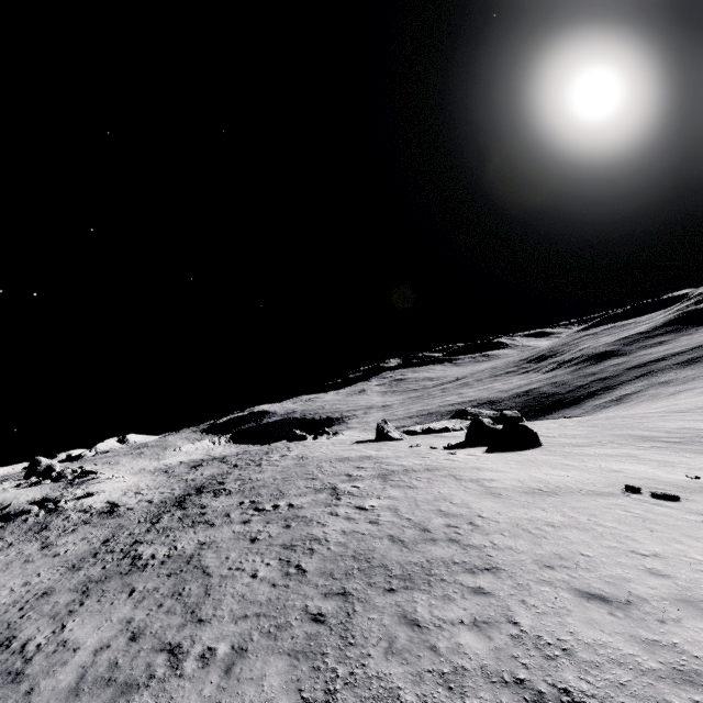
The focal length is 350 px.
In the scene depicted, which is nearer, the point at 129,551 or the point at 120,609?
the point at 120,609

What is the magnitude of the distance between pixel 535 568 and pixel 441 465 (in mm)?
13375

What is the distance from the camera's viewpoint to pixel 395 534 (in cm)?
1288

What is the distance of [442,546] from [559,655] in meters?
5.04

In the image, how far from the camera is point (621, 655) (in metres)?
6.17

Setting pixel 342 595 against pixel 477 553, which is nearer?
pixel 342 595

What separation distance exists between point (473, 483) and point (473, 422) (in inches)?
685

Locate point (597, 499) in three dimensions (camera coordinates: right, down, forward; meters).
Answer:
(9.89, 5.95, 14.16)

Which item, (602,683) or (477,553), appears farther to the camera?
(477,553)

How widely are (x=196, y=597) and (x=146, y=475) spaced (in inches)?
1706

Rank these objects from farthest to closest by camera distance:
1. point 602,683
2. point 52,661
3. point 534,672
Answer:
point 52,661 → point 534,672 → point 602,683

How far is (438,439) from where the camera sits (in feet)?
127

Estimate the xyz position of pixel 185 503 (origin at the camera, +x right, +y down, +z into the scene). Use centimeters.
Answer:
(-1278, 1169, 2700)

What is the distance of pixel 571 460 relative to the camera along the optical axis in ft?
75.4

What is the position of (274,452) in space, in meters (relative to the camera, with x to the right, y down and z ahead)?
(-9.27, 12.04, 42.09)

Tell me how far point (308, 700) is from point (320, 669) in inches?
27.9

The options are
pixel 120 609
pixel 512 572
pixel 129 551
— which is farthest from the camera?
pixel 129 551

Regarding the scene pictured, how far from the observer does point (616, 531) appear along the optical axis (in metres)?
10.9

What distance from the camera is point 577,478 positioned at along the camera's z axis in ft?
59.0

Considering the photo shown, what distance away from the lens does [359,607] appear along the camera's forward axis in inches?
354

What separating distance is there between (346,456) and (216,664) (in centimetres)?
2224

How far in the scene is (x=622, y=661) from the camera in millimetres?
6035

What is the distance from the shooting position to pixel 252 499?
74.3 ft
